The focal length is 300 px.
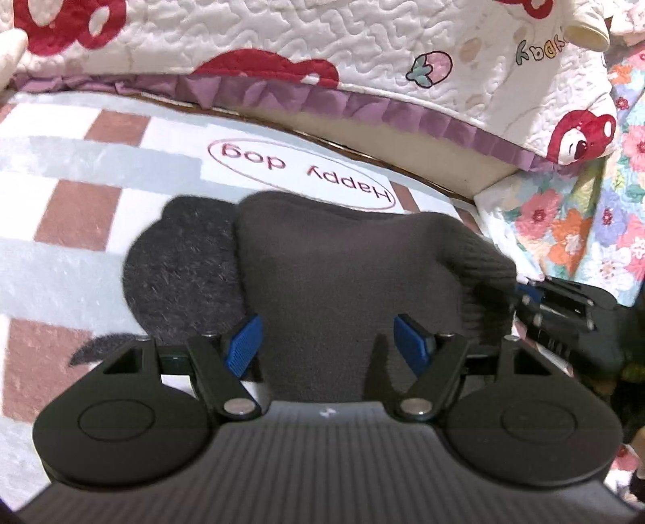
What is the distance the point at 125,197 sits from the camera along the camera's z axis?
0.22 m

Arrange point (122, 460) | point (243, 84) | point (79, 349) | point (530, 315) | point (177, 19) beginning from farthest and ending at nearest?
1. point (243, 84)
2. point (177, 19)
3. point (530, 315)
4. point (79, 349)
5. point (122, 460)

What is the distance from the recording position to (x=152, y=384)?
0.06 metres

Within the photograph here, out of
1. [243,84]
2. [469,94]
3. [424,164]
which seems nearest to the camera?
[243,84]

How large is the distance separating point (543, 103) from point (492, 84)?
157mm

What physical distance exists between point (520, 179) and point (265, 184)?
0.60 m

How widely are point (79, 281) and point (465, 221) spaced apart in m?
0.61

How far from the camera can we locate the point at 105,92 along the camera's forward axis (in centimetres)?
27.3

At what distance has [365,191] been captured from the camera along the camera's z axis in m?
0.42

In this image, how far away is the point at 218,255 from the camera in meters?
0.23

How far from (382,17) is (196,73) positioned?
0.25 meters

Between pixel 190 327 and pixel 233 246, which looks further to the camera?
pixel 233 246

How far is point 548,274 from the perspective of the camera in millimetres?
654

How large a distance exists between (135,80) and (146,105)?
0.05 m

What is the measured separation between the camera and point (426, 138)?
478mm

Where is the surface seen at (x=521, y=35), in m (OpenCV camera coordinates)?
(0.328, -0.359, 0.323)

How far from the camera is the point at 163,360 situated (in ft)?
0.28

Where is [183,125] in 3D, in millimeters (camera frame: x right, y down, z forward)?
(-168, -149, 310)

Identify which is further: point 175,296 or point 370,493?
point 175,296

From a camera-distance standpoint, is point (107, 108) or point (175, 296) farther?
point (107, 108)

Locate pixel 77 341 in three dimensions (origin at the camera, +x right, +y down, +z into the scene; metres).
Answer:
(-0.157, 0.058, 0.136)

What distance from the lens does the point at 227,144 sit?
1.078 feet

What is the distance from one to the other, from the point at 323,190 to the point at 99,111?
30.2cm
